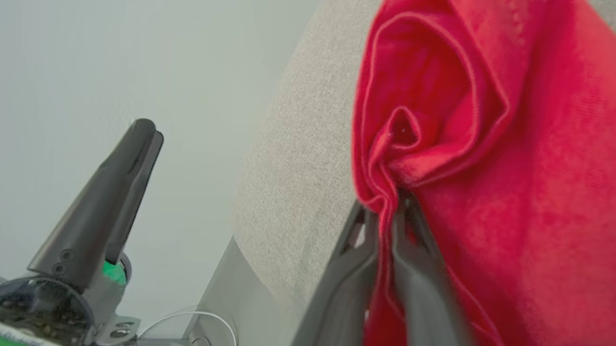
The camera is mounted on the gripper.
**Question:** Depth reading at pixel (71, 241)? Tell me briefly.
**Answer:** The estimated depth of pixel (71, 241) from the camera is 17.7cm.

**Question:** How far does the camera sit from pixel (336, 15)? Tell me briefly.
**Answer:** Looking through the camera, pixel (336, 15) is about 38.6cm away.

**Question:** Could you figure out which of pixel (284, 242) and pixel (92, 64) is farther away? Tell me briefly.
**Answer:** In this photo, of pixel (284, 242) and pixel (92, 64), the more distant one is pixel (92, 64).

**Question:** Hey, which is nearer the camera, pixel (304, 244) or pixel (190, 165)? Tell me briefly.
**Answer:** Measured from the camera, the closer of pixel (304, 244) and pixel (190, 165) is pixel (304, 244).

